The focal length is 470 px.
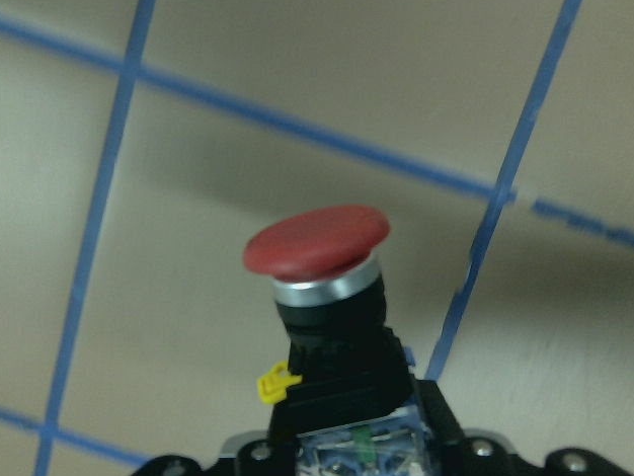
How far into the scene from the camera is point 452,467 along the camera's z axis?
0.113 m

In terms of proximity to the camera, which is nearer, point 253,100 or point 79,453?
point 253,100

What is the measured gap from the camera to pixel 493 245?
0.304m

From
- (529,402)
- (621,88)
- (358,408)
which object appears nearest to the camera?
(358,408)

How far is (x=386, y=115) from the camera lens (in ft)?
0.974

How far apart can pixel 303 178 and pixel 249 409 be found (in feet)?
0.528

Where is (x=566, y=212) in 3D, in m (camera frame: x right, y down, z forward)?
(0.160, -0.017, 0.300)

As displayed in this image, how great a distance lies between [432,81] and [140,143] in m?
0.190

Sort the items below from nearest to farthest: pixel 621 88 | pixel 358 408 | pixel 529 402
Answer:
pixel 358 408 → pixel 621 88 → pixel 529 402

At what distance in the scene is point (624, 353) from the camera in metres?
0.310

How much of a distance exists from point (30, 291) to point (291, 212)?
0.183 m

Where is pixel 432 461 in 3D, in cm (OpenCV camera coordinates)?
(3.2, 6.1, 12.8)

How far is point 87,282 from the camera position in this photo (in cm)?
31.4

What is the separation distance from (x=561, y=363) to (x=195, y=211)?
0.262 m

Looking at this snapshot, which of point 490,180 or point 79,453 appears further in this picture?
point 79,453

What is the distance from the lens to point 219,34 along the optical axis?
294 millimetres

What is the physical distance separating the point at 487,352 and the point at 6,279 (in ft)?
1.067

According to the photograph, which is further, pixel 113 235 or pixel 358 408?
pixel 113 235

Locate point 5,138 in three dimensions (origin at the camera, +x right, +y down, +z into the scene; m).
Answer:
(-0.201, -0.065, 0.304)

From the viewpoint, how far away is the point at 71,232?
1.017 feet

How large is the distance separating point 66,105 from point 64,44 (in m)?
0.038

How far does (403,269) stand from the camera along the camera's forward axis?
0.308 metres

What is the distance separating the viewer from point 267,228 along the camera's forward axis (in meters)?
0.158
